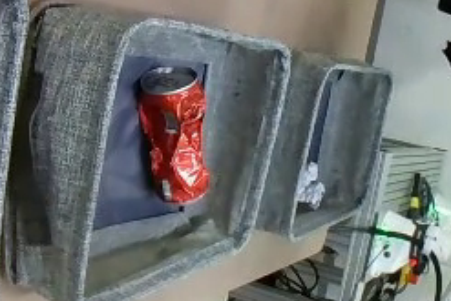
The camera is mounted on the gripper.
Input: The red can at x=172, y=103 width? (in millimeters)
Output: 50 millimeters
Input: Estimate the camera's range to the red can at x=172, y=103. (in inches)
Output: 21.8 inches
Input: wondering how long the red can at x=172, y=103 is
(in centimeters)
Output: 12.6 centimeters
